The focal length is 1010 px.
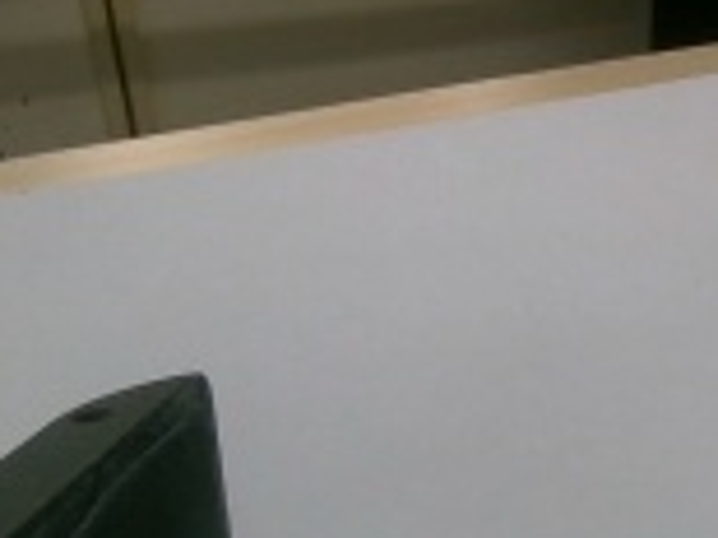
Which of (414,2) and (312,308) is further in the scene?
(414,2)

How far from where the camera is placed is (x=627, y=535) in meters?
0.244

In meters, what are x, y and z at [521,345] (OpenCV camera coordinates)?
(0.053, 0.025, 0.325)

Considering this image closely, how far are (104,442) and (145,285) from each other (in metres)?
0.300

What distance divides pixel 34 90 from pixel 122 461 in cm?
151.9

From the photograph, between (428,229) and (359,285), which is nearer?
(359,285)

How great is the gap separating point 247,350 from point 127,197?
0.136 m

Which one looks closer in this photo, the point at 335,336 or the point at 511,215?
the point at 335,336

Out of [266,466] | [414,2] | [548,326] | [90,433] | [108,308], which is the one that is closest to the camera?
[90,433]

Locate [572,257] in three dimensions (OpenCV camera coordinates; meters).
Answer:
(0.081, -0.005, 0.377)

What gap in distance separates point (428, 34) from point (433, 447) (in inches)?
60.12

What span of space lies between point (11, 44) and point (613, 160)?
119.2 cm

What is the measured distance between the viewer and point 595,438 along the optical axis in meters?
0.279

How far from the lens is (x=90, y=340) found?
0.347 m

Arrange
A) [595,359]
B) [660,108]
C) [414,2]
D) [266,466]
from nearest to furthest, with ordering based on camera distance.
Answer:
[266,466], [595,359], [660,108], [414,2]

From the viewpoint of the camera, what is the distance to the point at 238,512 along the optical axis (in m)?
0.267

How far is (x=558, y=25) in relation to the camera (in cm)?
183.8

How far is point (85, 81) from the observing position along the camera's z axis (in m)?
1.551

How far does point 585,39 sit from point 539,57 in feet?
0.352

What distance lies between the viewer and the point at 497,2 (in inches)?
69.59

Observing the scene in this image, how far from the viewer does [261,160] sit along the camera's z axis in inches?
18.74

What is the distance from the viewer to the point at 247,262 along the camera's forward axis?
0.389 meters

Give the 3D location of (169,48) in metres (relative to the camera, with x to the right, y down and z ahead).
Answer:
(-0.261, -0.316, 1.591)
